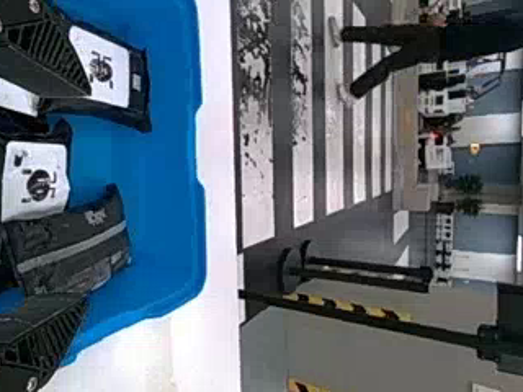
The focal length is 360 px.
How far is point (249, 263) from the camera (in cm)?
213.9
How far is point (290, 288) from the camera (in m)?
2.557
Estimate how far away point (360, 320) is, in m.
1.533
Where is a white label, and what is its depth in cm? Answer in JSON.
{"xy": [35, 178], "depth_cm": 26.4}
